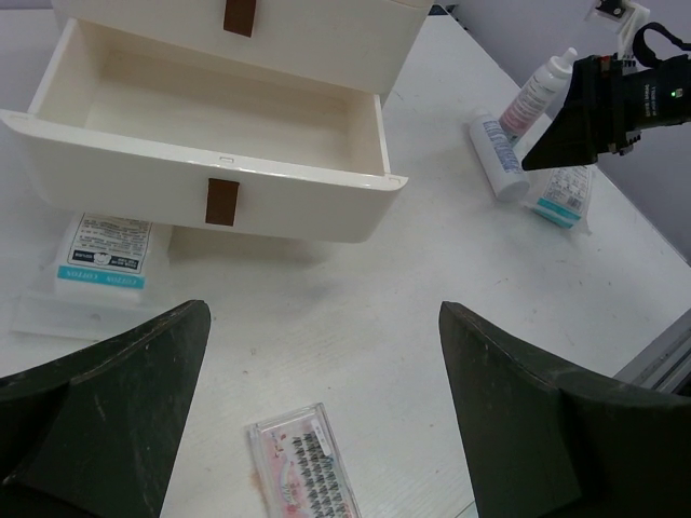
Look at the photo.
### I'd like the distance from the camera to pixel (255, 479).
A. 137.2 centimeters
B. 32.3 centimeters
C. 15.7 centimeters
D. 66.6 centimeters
B. 32.3 centimeters

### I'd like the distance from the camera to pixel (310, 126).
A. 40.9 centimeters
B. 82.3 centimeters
A. 40.9 centimeters

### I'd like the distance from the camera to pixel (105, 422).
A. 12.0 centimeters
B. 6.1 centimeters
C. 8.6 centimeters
C. 8.6 centimeters

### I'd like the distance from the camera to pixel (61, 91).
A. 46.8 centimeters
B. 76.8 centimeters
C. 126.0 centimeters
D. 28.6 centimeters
D. 28.6 centimeters

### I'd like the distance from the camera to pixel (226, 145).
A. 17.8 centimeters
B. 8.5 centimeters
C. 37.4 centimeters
C. 37.4 centimeters

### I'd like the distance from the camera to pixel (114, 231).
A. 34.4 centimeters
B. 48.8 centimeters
A. 34.4 centimeters

